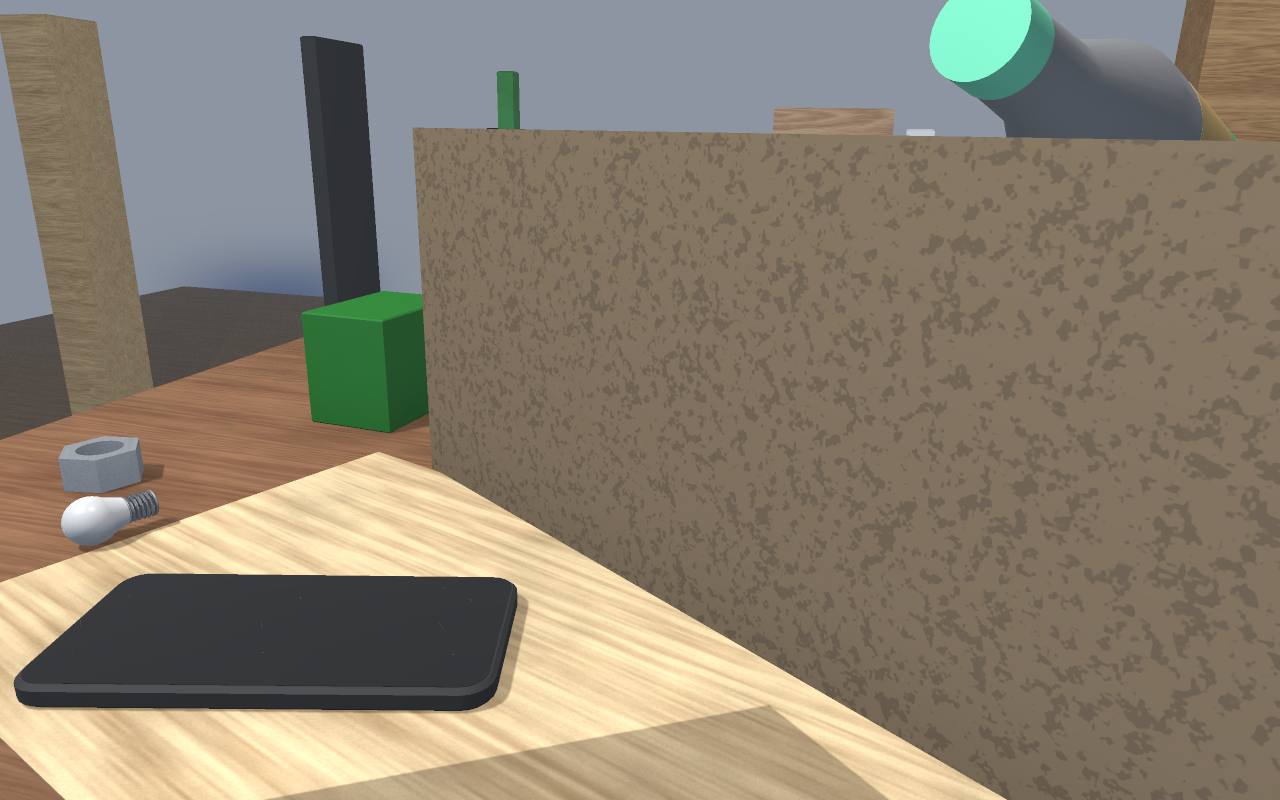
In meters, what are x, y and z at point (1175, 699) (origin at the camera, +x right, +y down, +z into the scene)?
(0.120, 0.067, 0.193)

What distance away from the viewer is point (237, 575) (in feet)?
1.051

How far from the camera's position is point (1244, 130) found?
1.280 meters

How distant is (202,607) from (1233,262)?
12.41 inches

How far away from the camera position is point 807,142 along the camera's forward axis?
0.238 metres

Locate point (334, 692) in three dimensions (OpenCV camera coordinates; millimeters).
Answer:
(-92, 88, 257)

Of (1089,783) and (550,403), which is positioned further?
(550,403)

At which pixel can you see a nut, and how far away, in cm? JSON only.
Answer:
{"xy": [103, 467], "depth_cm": 40.8}

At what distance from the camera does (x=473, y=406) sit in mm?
404

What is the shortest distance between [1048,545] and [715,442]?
110 mm

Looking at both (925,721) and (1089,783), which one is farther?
(925,721)

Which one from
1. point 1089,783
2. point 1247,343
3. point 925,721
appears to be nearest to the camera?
point 1247,343

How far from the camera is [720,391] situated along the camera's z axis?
281 mm

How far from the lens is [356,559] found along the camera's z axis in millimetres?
351

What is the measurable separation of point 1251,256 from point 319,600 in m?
0.288

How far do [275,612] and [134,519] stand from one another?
0.119 metres

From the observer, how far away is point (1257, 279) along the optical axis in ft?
0.548

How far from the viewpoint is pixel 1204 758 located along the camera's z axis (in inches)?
7.50

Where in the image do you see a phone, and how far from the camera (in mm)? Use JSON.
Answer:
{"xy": [281, 644], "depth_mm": 278}
